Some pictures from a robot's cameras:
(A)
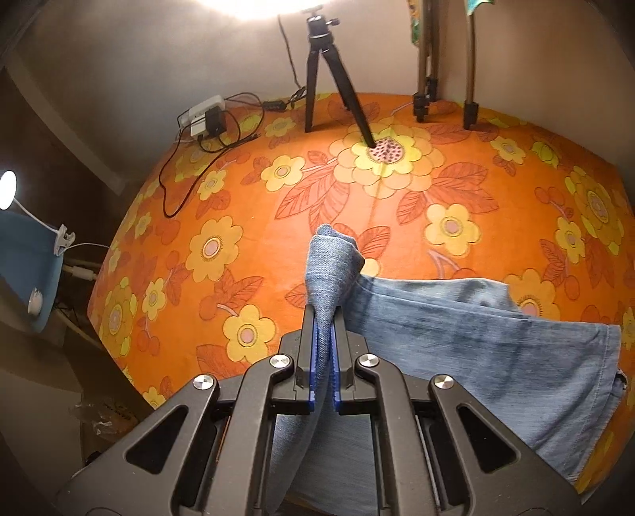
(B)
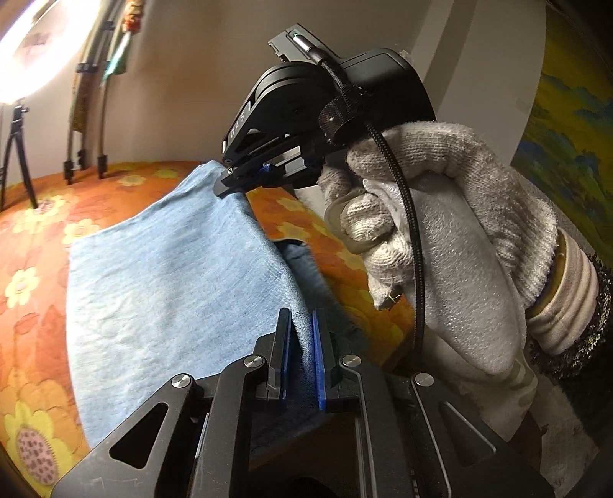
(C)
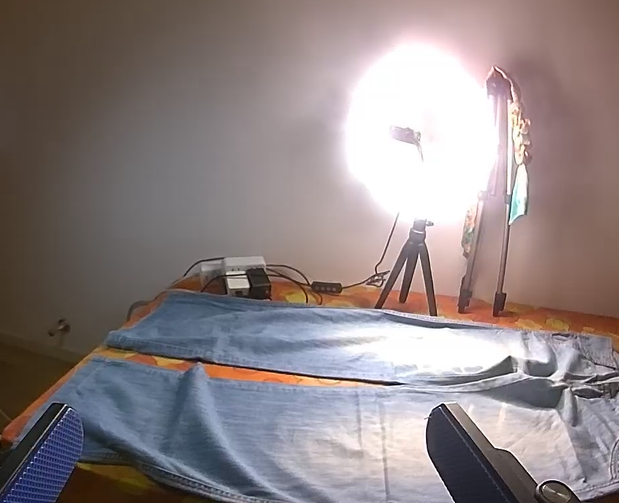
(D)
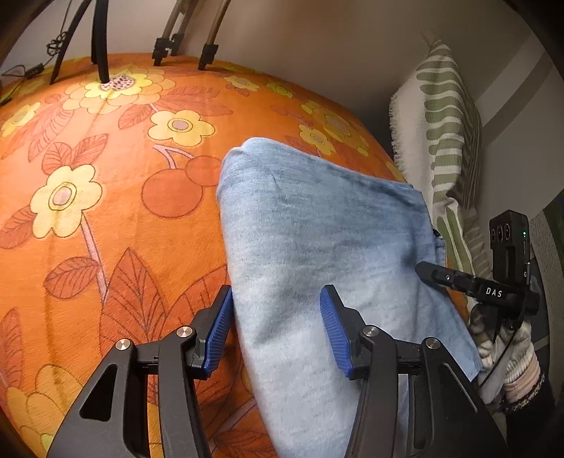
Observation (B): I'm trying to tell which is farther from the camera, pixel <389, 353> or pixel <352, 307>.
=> Pixel <352, 307>.
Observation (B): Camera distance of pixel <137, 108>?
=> Approximately 14.6 inches.
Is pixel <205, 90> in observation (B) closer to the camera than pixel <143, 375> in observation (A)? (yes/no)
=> No.
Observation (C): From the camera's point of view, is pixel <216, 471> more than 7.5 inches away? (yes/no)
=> Yes.
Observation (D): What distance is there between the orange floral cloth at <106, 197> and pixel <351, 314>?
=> Approximately 6.4 inches.
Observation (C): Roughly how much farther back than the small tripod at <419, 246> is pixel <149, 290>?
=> Approximately 11.6 inches.
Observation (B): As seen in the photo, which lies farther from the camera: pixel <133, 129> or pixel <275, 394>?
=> Pixel <133, 129>.
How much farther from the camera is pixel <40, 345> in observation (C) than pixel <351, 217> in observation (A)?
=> 33.8 inches.
